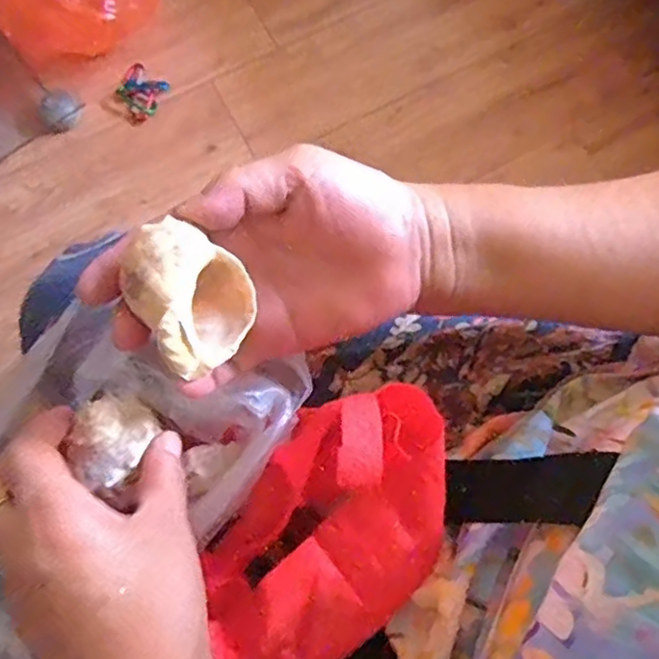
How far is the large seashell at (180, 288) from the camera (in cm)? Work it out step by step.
Endpoints: (143, 225), (230, 359)
Real size ≈ 6.5 cm
Size in pixels = sqrt((230 - 143)^2 + (359 - 225)^2) = 160 px
Focal length ≈ 640 px
Distance from the camera = focal length * real size / size in pixels = 640 * 6.5 / 160 = 26.0 cm
